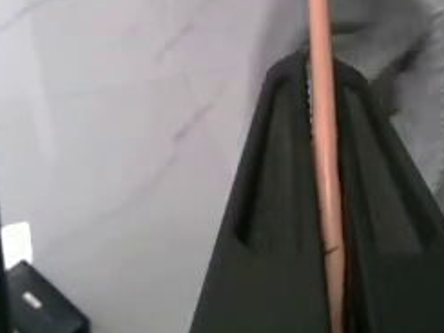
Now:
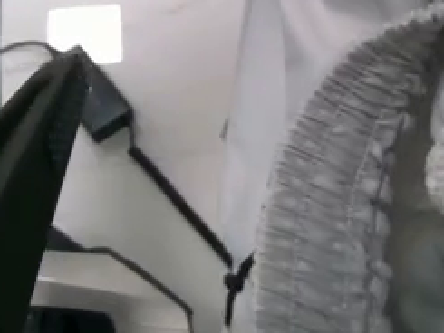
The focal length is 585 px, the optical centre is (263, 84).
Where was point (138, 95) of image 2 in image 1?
[91, 303]
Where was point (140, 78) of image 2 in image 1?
[91, 286]
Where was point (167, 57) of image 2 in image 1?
[116, 259]
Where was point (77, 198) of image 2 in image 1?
out of view
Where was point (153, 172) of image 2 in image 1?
out of view
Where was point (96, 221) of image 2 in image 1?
out of view
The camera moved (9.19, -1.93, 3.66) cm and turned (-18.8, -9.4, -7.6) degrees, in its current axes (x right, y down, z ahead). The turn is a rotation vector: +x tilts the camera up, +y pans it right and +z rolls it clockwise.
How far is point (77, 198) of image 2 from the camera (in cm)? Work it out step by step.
Match in image 1: out of view, so can't triangulate
Depth ≈ 113.4 cm
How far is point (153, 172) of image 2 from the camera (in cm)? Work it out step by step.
Match in image 1: out of view, so can't triangulate
Depth ≈ 117.0 cm
